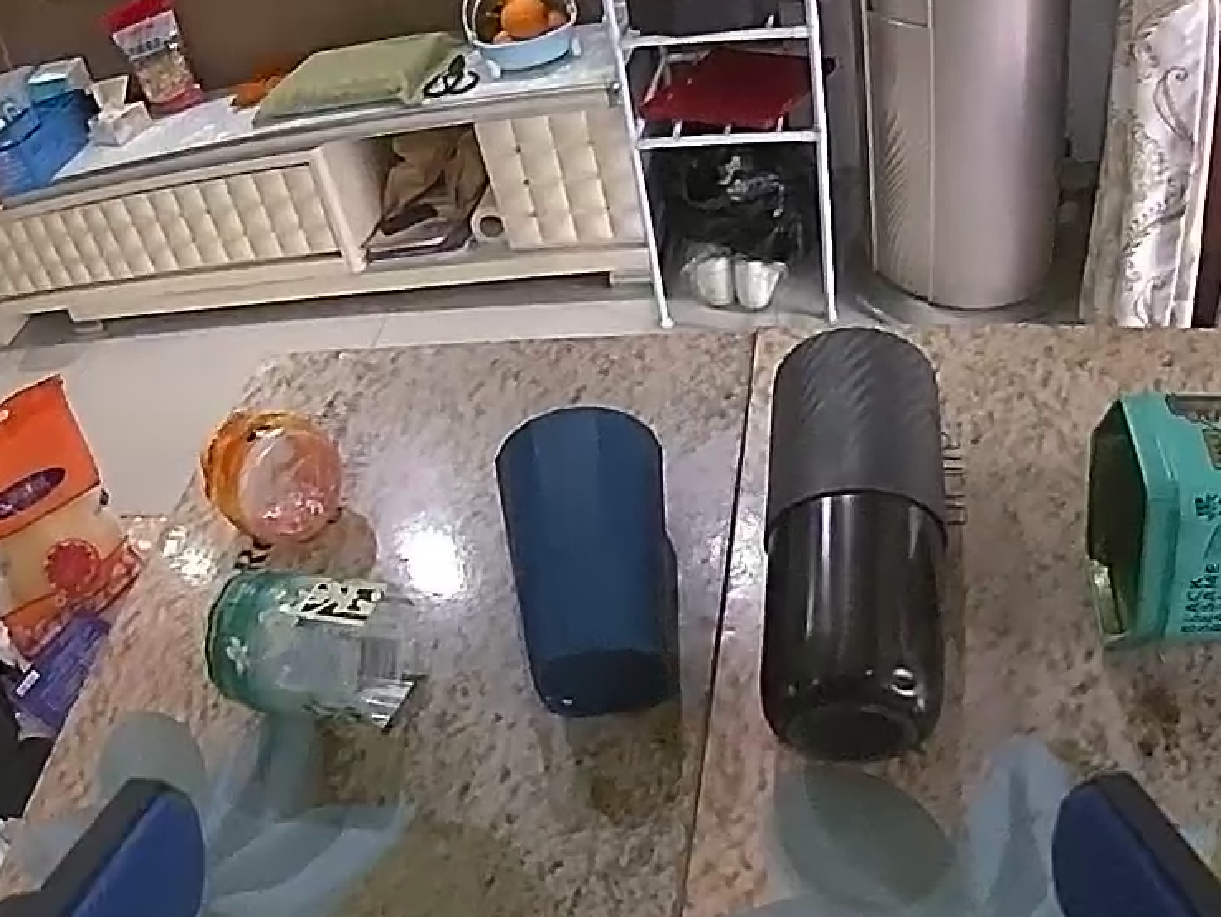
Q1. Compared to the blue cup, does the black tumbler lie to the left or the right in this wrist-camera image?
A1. right

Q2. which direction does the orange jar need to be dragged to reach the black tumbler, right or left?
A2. right

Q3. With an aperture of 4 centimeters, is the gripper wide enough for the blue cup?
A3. No.

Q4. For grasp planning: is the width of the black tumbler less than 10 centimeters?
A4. Yes.

